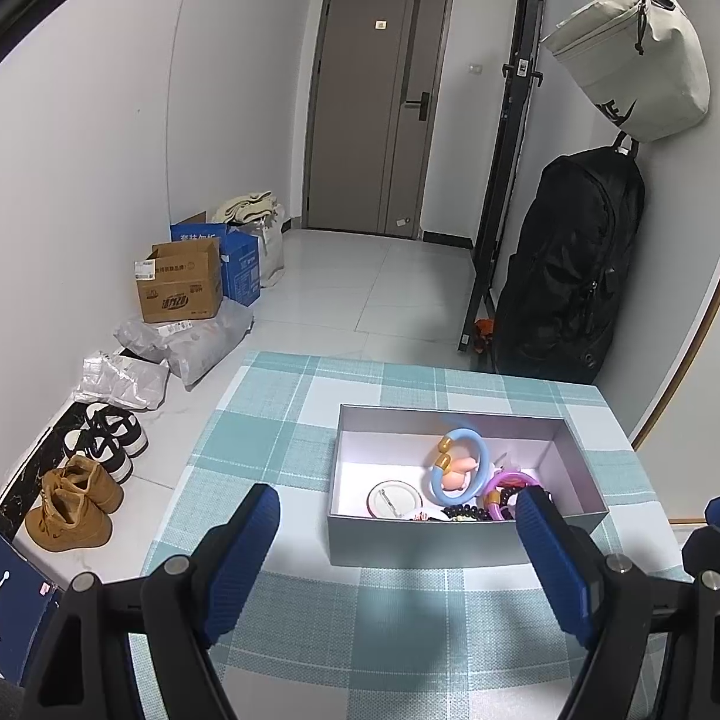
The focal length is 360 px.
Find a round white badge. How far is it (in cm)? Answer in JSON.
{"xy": [394, 500], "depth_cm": 27.0}
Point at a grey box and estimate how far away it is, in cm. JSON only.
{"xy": [431, 541], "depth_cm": 20.3}
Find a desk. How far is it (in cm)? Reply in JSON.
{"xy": [396, 632], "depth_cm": 19.1}
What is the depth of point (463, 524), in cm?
19.2
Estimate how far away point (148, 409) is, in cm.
85.8
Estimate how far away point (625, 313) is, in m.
0.500
